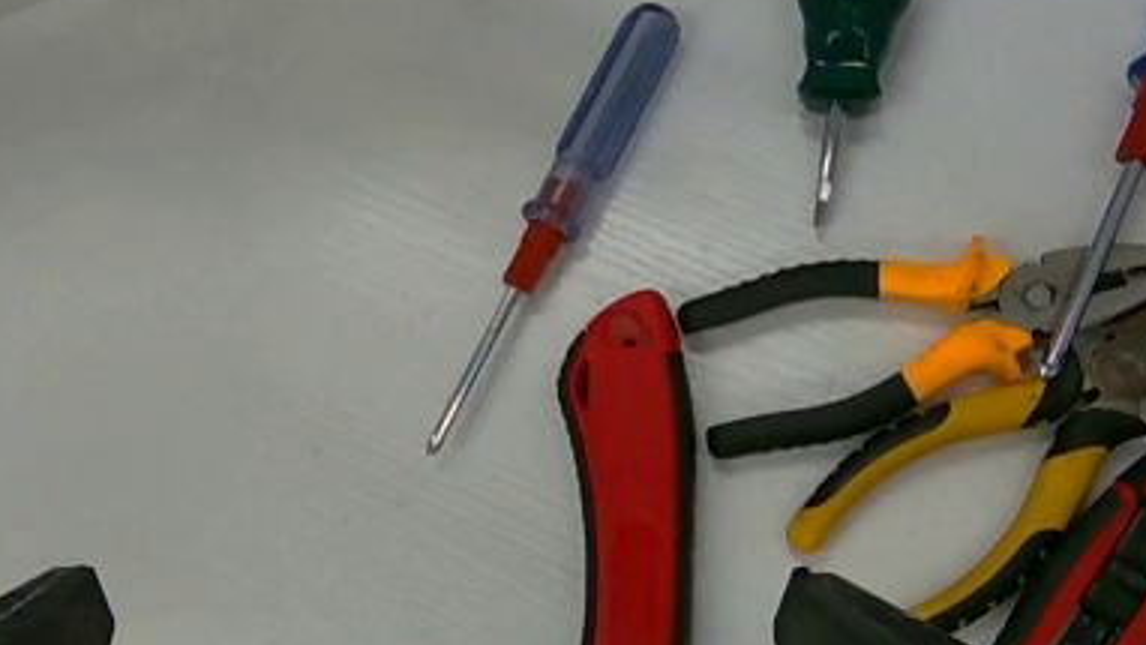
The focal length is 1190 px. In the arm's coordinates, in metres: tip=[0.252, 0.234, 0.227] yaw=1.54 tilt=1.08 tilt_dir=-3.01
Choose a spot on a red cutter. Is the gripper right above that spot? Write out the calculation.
Red cutter: pixel (631, 541)
Going straight down, the gripper lands at: (646, 635)
Error right in the image ≈ -0.004 m
Error up in the image ≈ 0.027 m
Image right, in the arm's axes = (cos(yaw), sin(yaw)) = (cos(1.54), sin(1.54)) = (0.031, 1.000)
Image up, in the arm's axes = (-sin(yaw), cos(yaw)) = (-1.000, 0.031)
Move = error right * image right + error up * image up = -0.004 * (0.031, 1.000) + 0.027 * (-1.000, 0.031) = (-0.027, -0.003) m
Goal = tip + move = (0.252, 0.234) + (-0.027, -0.003) = (0.225, 0.231) m
Length of the move = sqrt((-0.027)^2 + (-0.003)^2) = 0.027 m
Lined up (within 0.02 m)? 0.027 >= 0.02, so no
